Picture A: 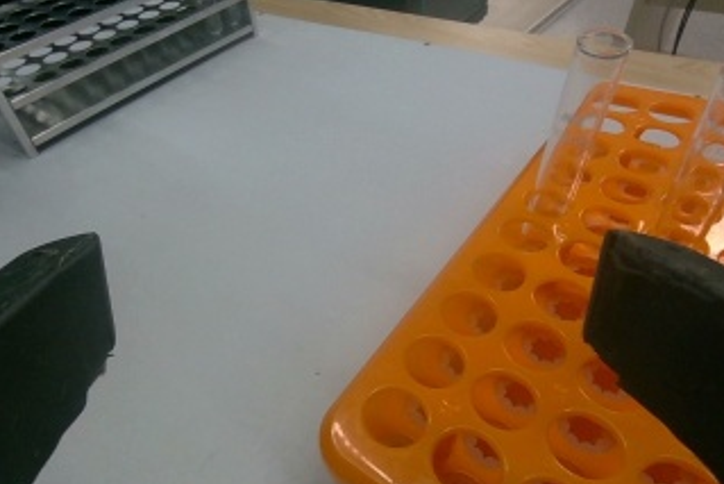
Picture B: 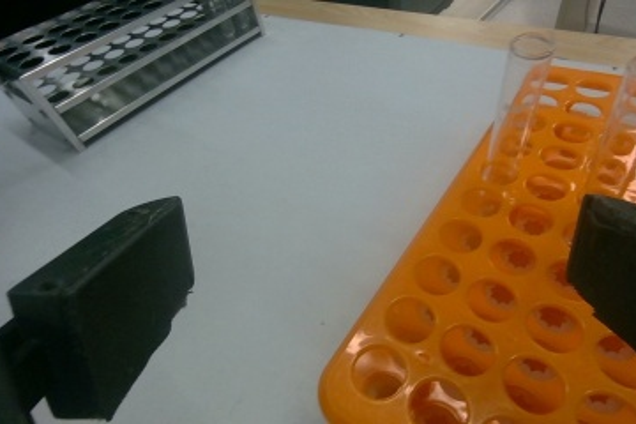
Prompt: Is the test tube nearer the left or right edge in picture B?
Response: right

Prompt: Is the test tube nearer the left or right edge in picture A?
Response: right

